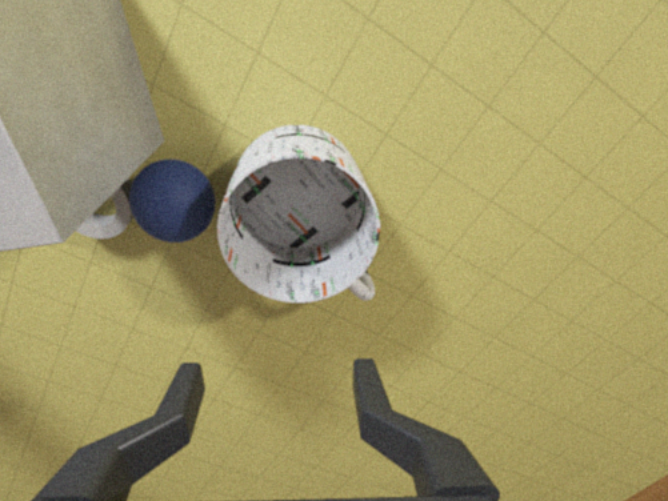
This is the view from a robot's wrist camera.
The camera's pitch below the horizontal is 62 degrees.
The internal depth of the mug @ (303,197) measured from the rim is 0.073 metres.
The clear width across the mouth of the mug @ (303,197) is 0.094 metres.
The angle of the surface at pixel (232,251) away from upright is 1 degree.
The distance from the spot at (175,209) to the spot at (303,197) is 0.097 metres.
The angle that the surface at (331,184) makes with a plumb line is 90 degrees.
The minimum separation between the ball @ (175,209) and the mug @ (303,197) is 0.009 metres.
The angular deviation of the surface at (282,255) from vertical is 2 degrees.
